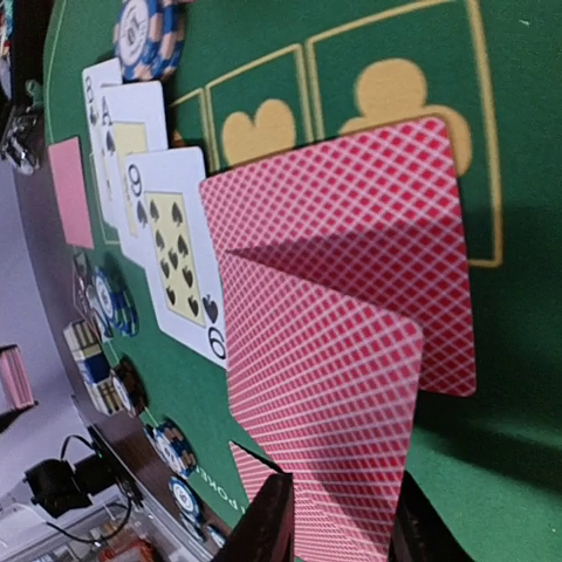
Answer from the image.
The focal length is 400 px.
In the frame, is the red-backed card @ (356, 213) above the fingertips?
yes
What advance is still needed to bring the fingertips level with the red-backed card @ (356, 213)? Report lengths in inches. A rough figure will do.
1 in
